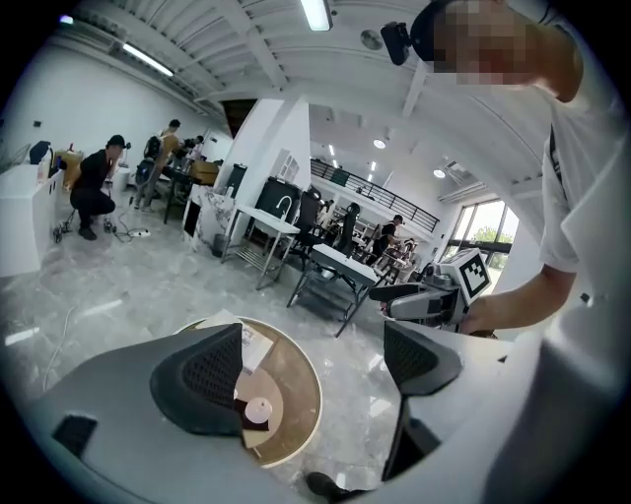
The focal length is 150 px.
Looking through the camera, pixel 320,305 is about 1.99 m away.
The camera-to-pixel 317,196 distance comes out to 2.35 m.
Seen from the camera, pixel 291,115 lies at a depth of 1.71 m.
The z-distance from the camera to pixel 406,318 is 0.17 m.
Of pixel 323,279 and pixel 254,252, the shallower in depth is pixel 323,279.
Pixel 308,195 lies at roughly 2.20 m from the camera.
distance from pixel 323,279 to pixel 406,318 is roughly 1.58 m
